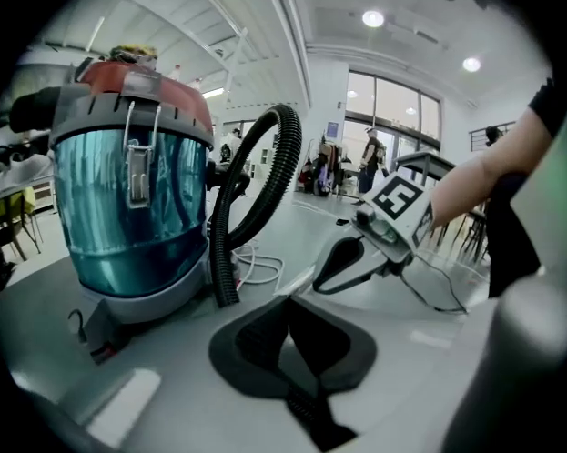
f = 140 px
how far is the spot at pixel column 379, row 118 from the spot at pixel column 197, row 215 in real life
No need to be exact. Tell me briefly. Approximately 5.3 meters.
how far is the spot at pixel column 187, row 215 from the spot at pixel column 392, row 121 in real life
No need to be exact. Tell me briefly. Approximately 5.5 meters.
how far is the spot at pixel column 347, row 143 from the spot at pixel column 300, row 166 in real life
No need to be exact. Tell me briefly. Approximately 1.6 meters.
